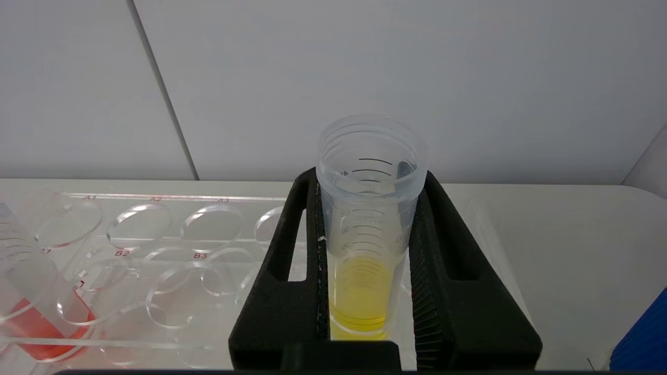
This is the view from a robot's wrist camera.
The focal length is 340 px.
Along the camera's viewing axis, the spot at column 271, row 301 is 8 cm out.
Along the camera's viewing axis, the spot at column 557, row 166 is 30 cm out.
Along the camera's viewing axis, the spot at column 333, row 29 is 23 cm out.
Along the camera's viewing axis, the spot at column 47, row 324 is 15 cm out.
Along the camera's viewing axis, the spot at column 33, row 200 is 29 cm out.
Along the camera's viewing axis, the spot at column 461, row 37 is 23 cm out.
